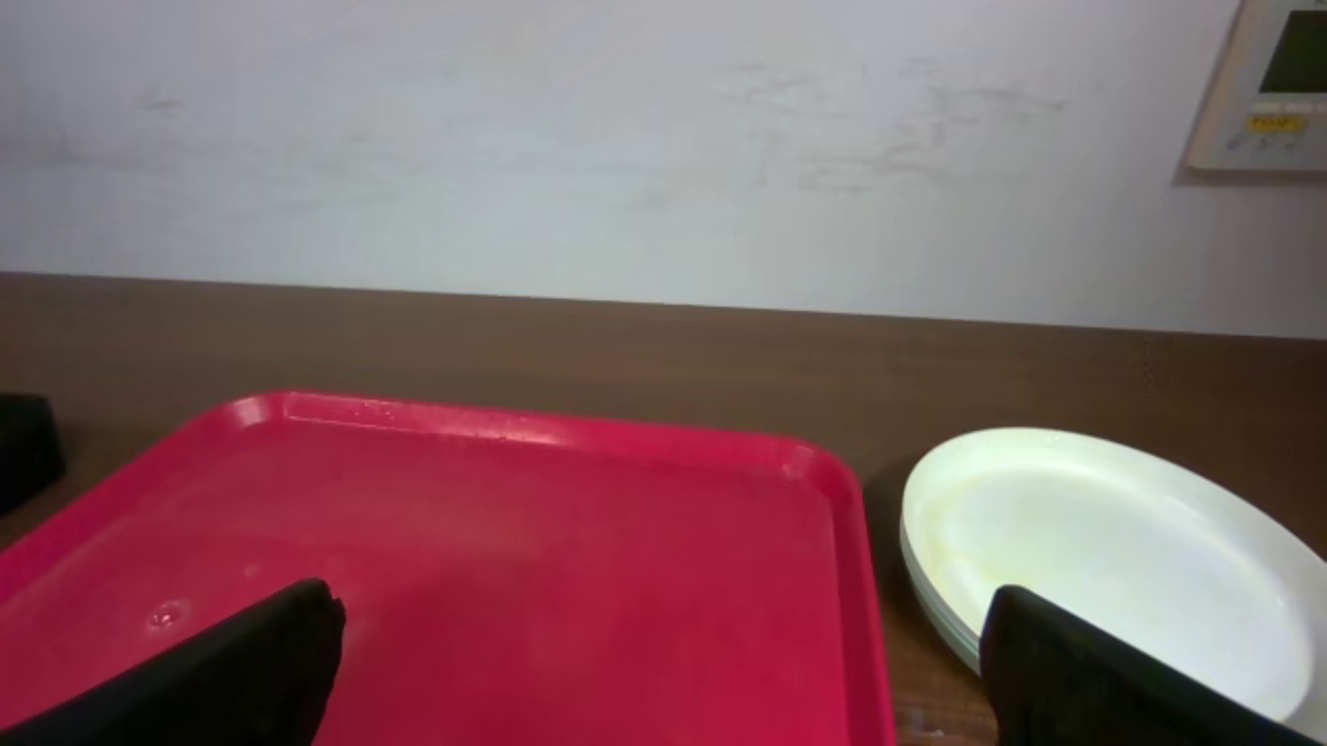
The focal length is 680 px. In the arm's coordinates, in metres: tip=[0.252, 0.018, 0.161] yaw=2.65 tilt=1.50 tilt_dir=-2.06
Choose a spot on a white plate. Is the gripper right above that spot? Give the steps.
White plate: at (1048, 510)
Spot straight below the gripper: below the picture
Gap right in the picture ≈ 0.207 m
Gap up in the picture ≈ 0.212 m
Picture right, in the arm's axes = (cos(yaw), sin(yaw)) = (cos(2.65), sin(2.65)) = (-0.882, 0.472)
Picture up, in the arm's axes = (-sin(yaw), cos(yaw)) = (-0.472, -0.882)
Move = gap right * picture right + gap up * picture up = 0.207 * (-0.882, 0.472) + 0.212 * (-0.472, -0.882) = (-0.283, -0.089) m
Target = tip + move = (0.252, 0.018) + (-0.283, -0.089) = (-0.031, -0.071) m
Length of the move = sqrt((-0.283)^2 + (-0.089)^2) = 0.297 m
Lined up (within 0.02 m)? 0.297 >= 0.02, so no
